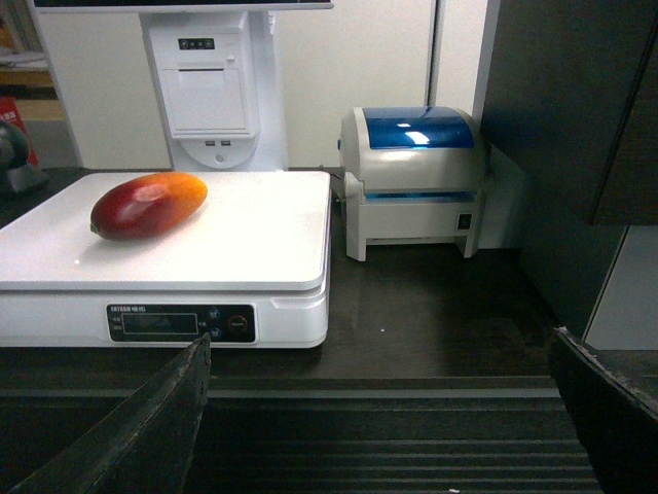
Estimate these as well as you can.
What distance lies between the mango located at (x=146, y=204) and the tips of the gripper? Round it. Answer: ~35cm
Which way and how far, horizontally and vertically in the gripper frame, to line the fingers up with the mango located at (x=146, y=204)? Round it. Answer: 19cm left / 8cm down
